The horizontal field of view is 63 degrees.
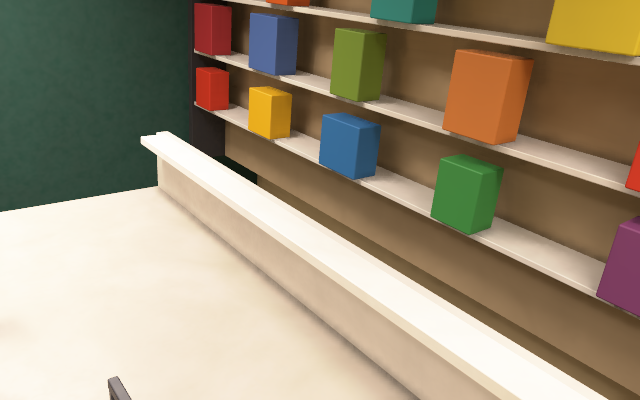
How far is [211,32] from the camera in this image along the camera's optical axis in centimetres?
360.5

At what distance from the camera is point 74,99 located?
12.141ft

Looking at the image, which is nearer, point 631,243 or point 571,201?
point 631,243

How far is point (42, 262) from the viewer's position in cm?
204.1

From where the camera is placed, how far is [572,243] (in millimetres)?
2186

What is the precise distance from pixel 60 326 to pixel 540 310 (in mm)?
1954

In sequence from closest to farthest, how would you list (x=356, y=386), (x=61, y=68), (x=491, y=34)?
(x=356, y=386) → (x=491, y=34) → (x=61, y=68)

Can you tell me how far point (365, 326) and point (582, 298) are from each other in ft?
3.611

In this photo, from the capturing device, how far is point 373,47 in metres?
2.532

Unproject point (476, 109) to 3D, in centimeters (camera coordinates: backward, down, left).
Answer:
(-206.3, -35.7, -61.8)

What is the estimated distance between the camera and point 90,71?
370.2 cm

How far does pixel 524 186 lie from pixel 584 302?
21.41 inches

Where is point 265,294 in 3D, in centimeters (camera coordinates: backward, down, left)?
(-196.5, 35.5, 20.5)

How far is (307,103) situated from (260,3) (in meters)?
0.675

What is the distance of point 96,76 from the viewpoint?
3.739 metres

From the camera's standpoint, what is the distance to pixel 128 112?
3973 millimetres

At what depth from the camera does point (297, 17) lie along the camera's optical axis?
334.5 cm

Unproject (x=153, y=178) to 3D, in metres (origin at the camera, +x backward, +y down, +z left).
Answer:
(-4.291, -0.177, 1.367)

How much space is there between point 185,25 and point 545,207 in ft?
9.846

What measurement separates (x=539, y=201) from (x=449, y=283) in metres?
0.700

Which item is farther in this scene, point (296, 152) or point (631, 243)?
point (296, 152)

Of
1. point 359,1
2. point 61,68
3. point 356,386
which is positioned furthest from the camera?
point 61,68

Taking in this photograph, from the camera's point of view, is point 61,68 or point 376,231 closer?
point 376,231
